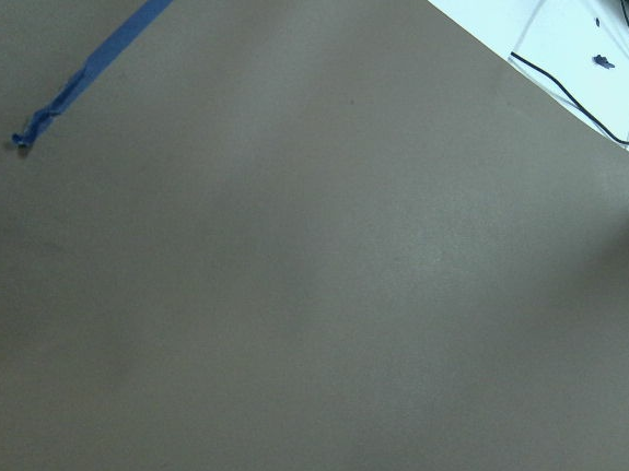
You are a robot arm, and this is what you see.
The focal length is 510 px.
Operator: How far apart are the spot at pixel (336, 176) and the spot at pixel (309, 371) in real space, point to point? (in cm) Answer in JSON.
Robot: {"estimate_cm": 11}
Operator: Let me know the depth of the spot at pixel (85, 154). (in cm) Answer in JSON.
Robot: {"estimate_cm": 24}
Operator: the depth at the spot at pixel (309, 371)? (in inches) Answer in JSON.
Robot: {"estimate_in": 10}
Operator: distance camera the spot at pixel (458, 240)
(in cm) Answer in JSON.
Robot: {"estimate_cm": 31}
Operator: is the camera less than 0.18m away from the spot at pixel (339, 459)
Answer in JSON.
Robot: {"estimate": false}
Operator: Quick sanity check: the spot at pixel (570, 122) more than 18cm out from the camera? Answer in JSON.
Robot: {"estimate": true}
